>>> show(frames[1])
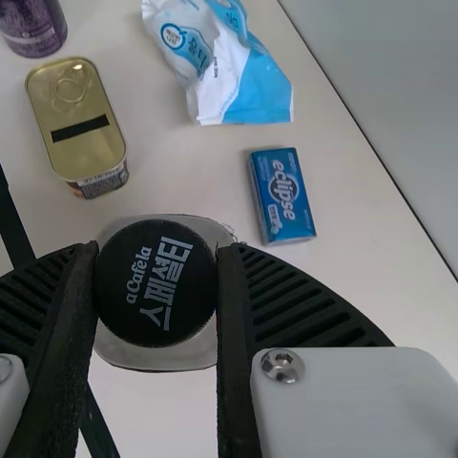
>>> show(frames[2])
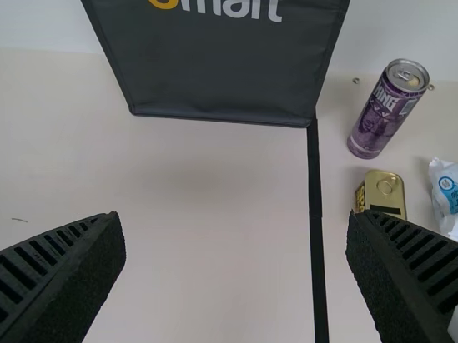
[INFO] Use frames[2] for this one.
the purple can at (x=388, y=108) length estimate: 0.16 metres
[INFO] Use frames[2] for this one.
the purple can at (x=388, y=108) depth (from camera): 0.42 metres
